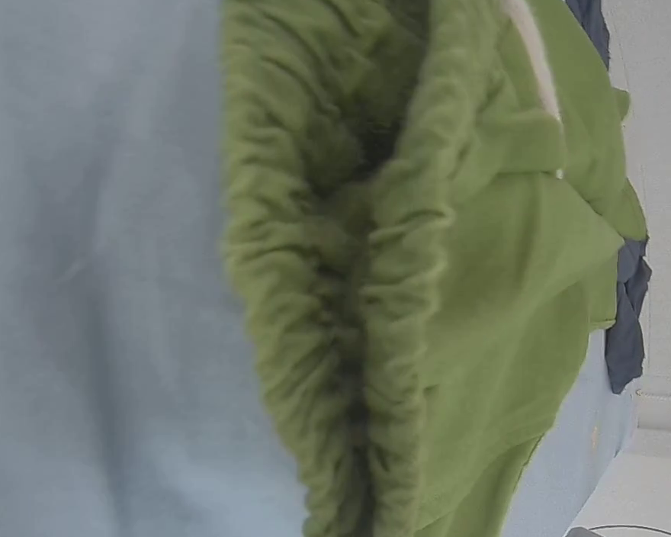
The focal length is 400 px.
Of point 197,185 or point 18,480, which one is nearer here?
point 18,480

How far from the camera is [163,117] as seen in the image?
0.274 ft

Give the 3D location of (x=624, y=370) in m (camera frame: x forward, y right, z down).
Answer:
(0.437, 0.389, 0.123)

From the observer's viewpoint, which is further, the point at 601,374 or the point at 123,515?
the point at 601,374

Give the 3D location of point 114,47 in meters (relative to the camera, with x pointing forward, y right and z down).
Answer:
(0.076, -0.047, -0.048)

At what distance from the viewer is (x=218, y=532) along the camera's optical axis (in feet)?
0.26

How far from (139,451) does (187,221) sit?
50mm

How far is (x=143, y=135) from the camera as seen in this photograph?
0.262ft

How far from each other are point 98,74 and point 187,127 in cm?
2.2

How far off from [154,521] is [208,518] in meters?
0.01

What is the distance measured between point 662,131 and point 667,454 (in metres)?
0.74

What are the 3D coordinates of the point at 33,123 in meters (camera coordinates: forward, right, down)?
(0.064, -0.056, -0.029)

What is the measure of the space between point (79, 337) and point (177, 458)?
3.3 centimetres

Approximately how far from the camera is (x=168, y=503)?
0.238 feet

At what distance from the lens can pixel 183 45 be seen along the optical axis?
8.9cm

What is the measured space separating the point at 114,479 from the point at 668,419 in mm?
962

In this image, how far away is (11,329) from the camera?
58 millimetres

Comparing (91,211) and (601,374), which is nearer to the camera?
(91,211)

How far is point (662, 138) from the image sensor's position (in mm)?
749

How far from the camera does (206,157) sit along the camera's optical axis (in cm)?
9.2

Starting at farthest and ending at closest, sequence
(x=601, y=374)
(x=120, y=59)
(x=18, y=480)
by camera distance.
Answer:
(x=601, y=374), (x=120, y=59), (x=18, y=480)

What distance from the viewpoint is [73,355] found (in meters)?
0.07

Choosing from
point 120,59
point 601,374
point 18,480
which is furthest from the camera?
point 601,374
